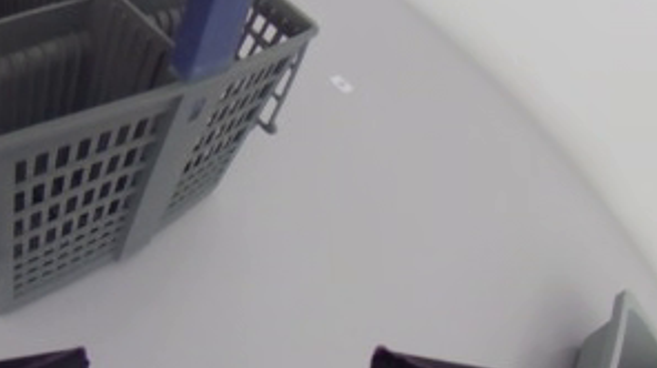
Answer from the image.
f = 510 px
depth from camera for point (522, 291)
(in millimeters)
380 millimeters.
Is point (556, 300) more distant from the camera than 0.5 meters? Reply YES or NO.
NO.
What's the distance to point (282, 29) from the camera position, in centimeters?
21.2 centimeters.
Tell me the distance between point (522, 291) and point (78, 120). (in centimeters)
35.7 centimeters.
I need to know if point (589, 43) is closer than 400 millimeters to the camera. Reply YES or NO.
NO.
